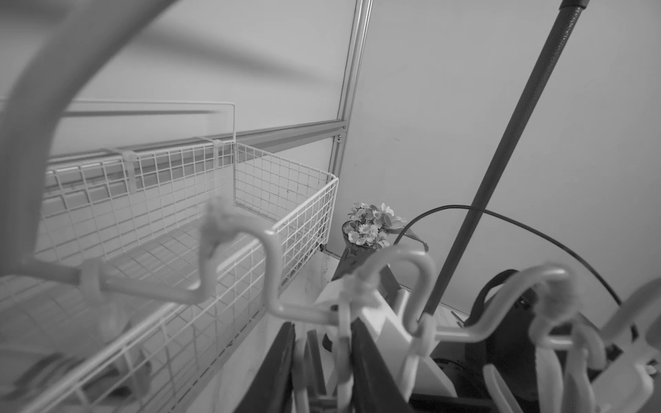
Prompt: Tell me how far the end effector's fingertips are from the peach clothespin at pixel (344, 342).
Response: 1.3 cm

